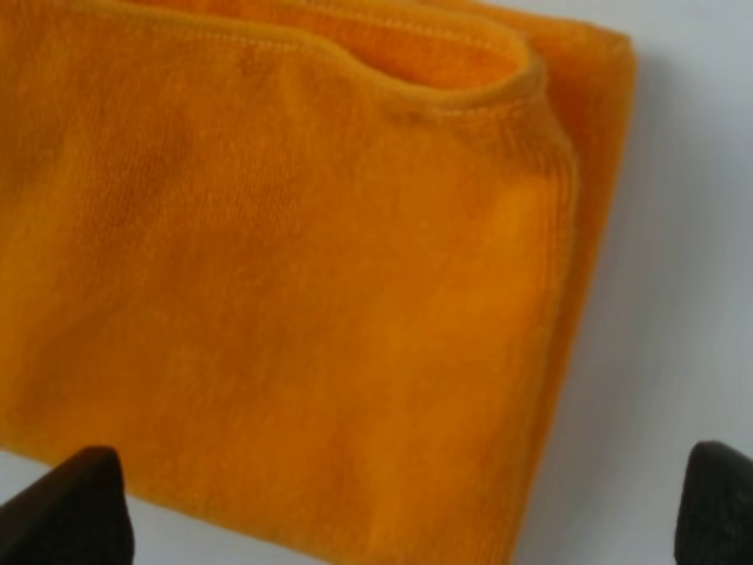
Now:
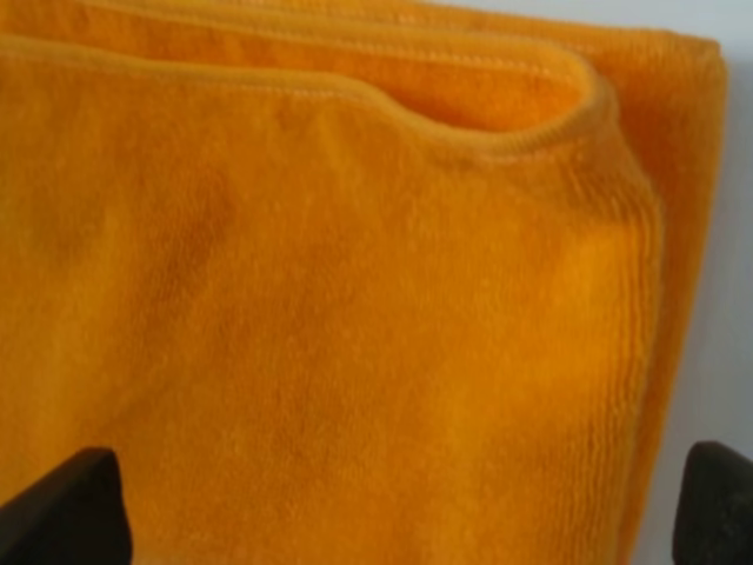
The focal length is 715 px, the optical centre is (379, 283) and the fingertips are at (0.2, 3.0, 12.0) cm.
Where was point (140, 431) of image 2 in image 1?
[88, 347]
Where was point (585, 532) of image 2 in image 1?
[502, 437]
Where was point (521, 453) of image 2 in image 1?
[449, 371]
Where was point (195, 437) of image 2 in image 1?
[143, 355]
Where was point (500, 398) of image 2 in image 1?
[432, 325]
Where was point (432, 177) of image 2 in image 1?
[382, 128]
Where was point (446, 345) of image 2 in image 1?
[386, 278]
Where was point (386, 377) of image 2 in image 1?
[329, 306]
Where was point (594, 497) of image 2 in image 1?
[510, 406]
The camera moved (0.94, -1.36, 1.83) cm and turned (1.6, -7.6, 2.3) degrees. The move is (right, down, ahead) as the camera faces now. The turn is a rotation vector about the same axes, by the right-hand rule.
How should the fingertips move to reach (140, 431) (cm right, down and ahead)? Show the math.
Same point in image 1: (88, 347)
Lens distortion: small
With the camera's turn undone = (88, 347) rotated by (-1.6, 7.6, -2.3) degrees = (196, 373)
Disparity in y = 373 - 431 = -58 px
Pixels from centre = 373 - 283 = 90 px
Depth = (focal length * move down - pixels from centre * move ahead) / disparity = (715 * (-1.36) - 90 * 1.83) / (-58) = (-972.4 - 164.7) / (-58) = -1137.1 / (-58) = 19.6 cm
Right of the camera = (x - centre x) * depth / focal length = (140 - 379) * 19.6 / 715 = -6.6 cm
Down from the camera = (y - centre y) * depth / focal length = (431 - 283) * 19.6 / 715 = 4.1 cm
From the fingertips = (right, down, depth) - fingertips = (-6.6, 4.1, 19.6) - (0.2, 3.0, 12.0) = (-6.8, 1.1, 7.6) cm
If I closed now, would that point be between the fingertips? no
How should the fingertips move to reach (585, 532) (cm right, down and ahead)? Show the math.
Same point in image 1: (502, 437)
Lens distortion: small
With the camera's turn undone = (502, 437) rotated by (-1.6, 7.6, -2.3) degrees = (611, 456)
Disparity in y = 456 - 532 = -76 px
Pixels from centre = 456 - 283 = 173 px
Depth = (focal length * move down - pixels from centre * move ahead) / disparity = (715 * (-1.36) - 173 * 1.83) / (-76) = (-972.4 - 316.59) / (-76) = -1288.99 / (-76) = 17.0 cm
Right of the camera = (x - centre x) * depth / focal length = (585 - 379) * 17.0 / 715 = 4.9 cm
Down from the camera = (y - centre y) * depth / focal length = (532 - 283) * 17.0 / 715 = 5.9 cm
From the fingertips = (right, down, depth) - fingertips = (4.9, 5.9, 17.0) - (0.2, 3.0, 12.0) = (4.7, 2.9, 5.0) cm
If I closed now, would that point be between the fingertips? no
